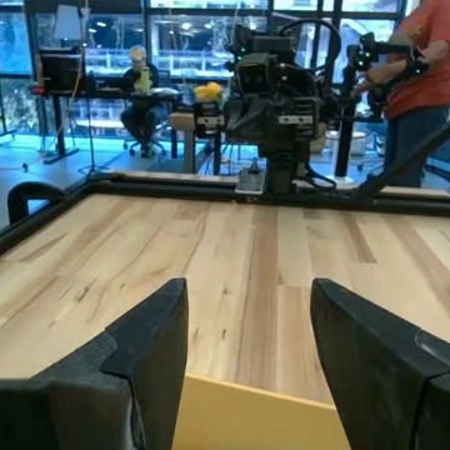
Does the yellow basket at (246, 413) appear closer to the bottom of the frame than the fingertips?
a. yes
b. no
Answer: a
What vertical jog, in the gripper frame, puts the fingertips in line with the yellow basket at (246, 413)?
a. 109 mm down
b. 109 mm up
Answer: a
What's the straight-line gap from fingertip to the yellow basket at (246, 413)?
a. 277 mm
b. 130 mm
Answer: b
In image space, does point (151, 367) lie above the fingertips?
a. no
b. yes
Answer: a
